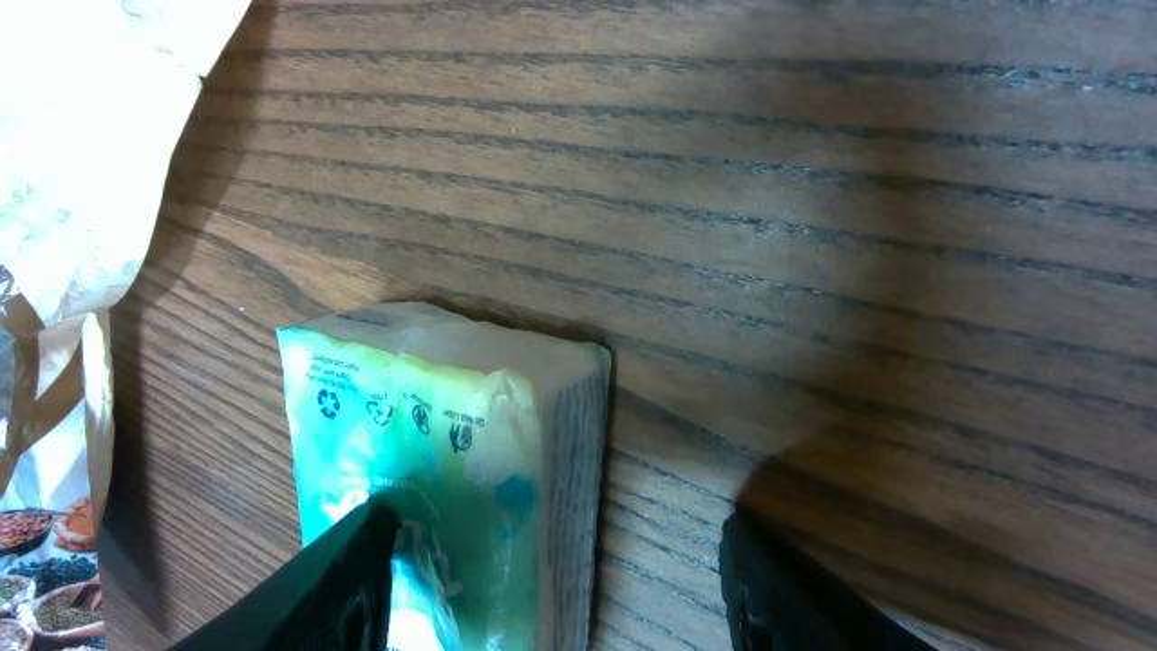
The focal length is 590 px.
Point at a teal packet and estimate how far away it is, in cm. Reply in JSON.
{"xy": [447, 405], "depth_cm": 8.2}
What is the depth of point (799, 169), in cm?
8.1
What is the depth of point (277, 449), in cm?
14.2
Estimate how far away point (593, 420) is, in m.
0.095
